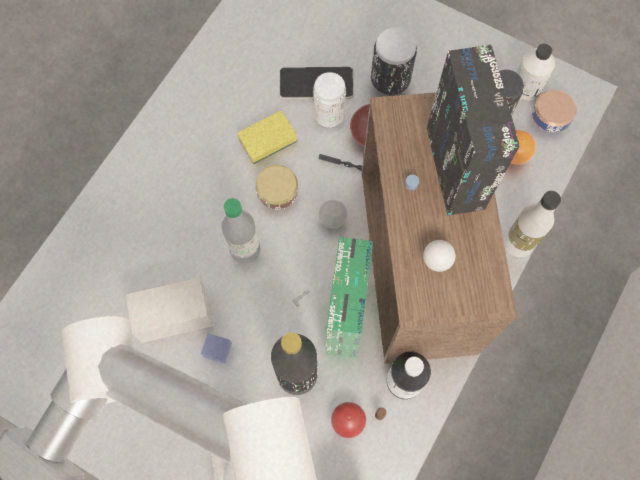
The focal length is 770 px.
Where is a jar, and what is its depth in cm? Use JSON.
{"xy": [329, 100], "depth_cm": 149.9}
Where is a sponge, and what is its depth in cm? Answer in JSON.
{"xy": [267, 136], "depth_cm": 156.9}
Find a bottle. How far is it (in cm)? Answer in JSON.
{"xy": [532, 225], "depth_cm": 137.5}
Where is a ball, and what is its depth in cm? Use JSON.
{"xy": [333, 214], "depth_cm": 148.7}
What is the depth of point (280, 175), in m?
1.535
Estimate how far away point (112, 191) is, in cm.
156.3
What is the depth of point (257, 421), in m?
0.857
